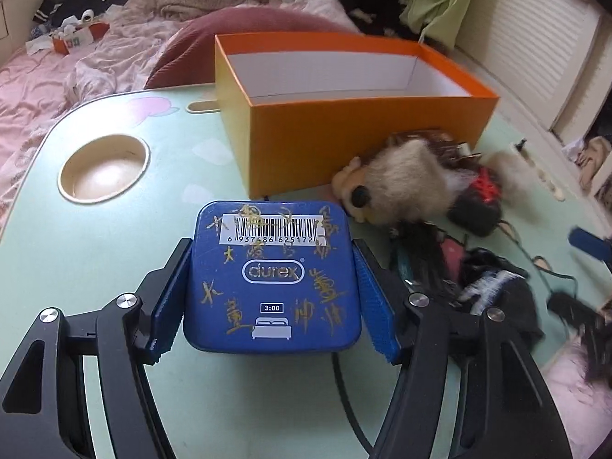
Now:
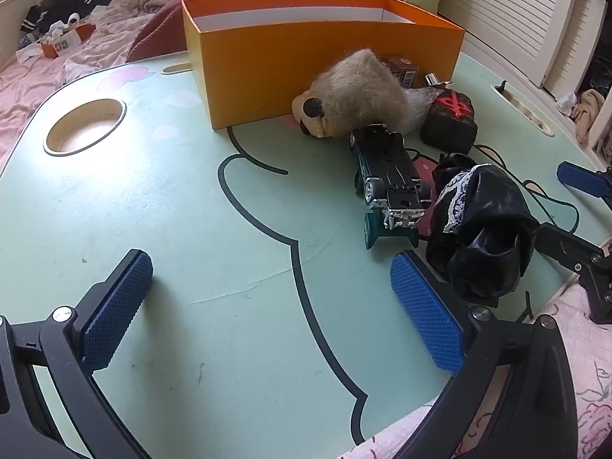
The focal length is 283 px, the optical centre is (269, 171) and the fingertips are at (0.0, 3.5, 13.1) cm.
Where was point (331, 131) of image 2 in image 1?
[375, 221]
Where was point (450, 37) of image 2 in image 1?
[484, 105]
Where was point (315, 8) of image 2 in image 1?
[352, 54]
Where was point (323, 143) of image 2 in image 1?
[361, 226]
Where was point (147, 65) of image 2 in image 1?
[170, 97]
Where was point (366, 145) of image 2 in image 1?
[407, 242]
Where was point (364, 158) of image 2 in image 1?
[405, 255]
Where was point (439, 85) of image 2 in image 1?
[470, 159]
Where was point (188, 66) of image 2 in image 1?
[216, 106]
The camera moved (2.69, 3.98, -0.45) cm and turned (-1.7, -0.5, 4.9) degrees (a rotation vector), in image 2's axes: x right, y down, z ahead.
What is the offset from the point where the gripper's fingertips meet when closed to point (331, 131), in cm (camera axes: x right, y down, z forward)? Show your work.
Same point in image 1: (375, 221)
Lens distortion: small
With the camera's turn undone = (375, 221) rotated by (1.7, 0.5, -4.9) degrees = (381, 203)
Disparity in y = 203 - 131 = 72 px
Pixels from centre = 203 - 171 = 32 px
Depth = (focal length · move down - pixels from centre · move ahead) / disparity = (283 · 3.98 - 32 · (-0.45)) / 72 = (1126.34 - (-14.4)) / 72 = 1140.74 / 72 = 15.8 cm
Right of the camera ≈ 3.6 cm
Down from the camera ≈ -2.3 cm
Offset = (right, down, depth) - fingertips = (3.6, -2.3, 15.8) - (0.0, 3.5, 13.1) = (3.6, -5.8, 2.7) cm
Between the fingers? no
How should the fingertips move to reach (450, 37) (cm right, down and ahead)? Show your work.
Same point in image 1: (484, 105)
Lens distortion: too large to triangulate
Estimated depth ≈ 19.1 cm
Right of the camera ≈ 16.0 cm
Down from the camera ≈ -11.9 cm
Offset = (right, down, depth) - fingertips = (16.0, -11.9, 19.1) - (0.0, 3.5, 13.1) = (16.0, -15.4, 6.0) cm
Between the fingers? no
